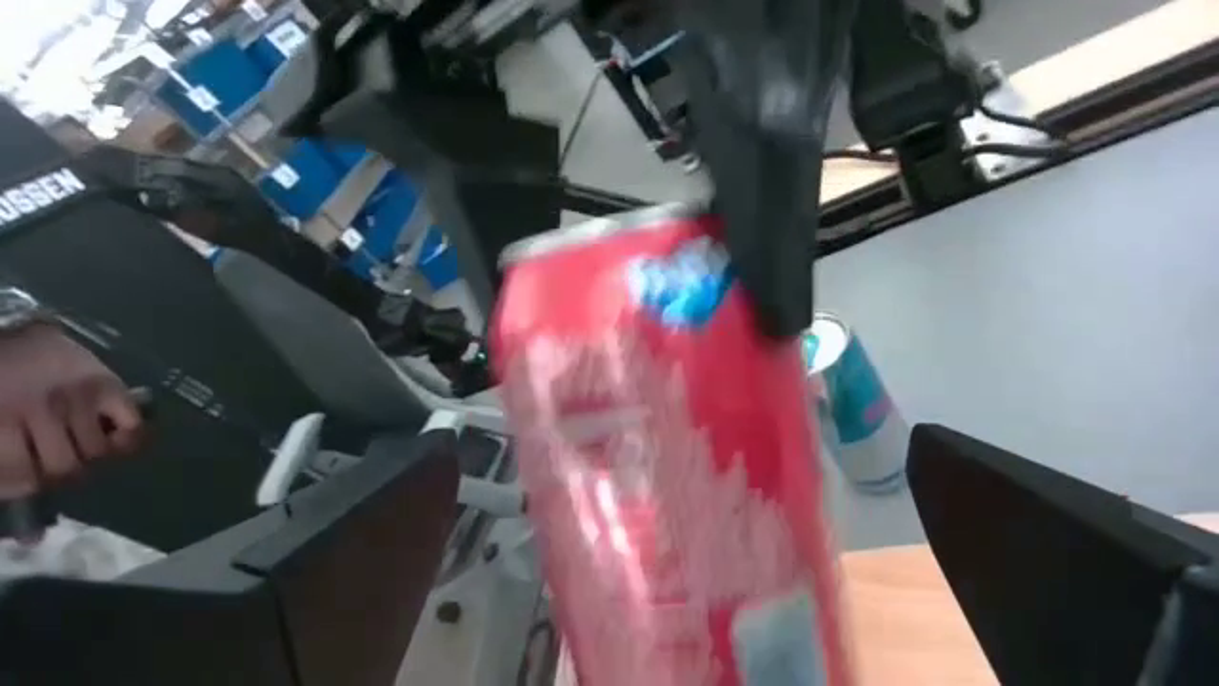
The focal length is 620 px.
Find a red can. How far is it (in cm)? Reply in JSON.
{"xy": [658, 401], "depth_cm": 10.7}
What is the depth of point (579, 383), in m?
0.109
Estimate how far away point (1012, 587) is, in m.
0.080
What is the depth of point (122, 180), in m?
0.457
